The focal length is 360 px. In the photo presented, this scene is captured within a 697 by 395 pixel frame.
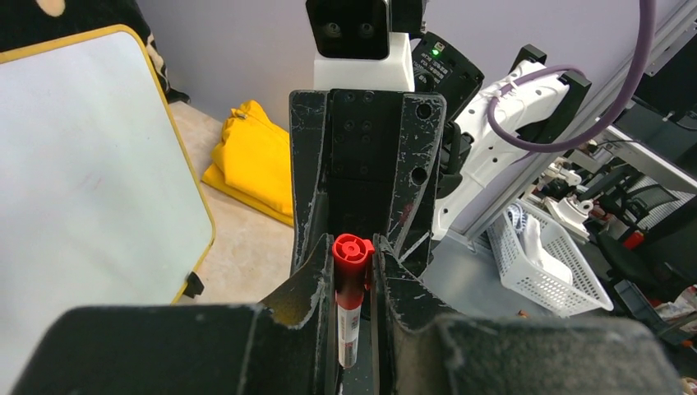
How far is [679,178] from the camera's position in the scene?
0.889 m

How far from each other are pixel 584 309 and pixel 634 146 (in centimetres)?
43.5

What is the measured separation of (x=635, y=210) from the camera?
4154mm

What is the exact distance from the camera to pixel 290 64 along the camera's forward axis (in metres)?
0.757

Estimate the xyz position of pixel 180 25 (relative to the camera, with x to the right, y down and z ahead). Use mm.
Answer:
(-369, -363, 745)

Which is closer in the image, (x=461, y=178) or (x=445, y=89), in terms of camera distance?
(x=445, y=89)

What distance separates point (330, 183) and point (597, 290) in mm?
909

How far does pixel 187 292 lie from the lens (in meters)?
0.441

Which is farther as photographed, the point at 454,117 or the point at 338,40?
the point at 454,117

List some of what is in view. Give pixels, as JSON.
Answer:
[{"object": "printed white barrel", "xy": [347, 338]}]

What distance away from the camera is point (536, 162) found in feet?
2.601

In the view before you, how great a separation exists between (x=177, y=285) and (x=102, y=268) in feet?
0.368

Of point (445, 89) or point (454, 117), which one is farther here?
point (454, 117)

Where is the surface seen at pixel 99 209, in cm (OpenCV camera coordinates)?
(-22.4, 1.0, 30.8)

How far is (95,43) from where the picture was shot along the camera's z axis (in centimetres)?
30.7

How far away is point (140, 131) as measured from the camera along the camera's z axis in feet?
1.181

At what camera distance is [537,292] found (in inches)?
33.45

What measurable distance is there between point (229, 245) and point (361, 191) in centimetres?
39.5
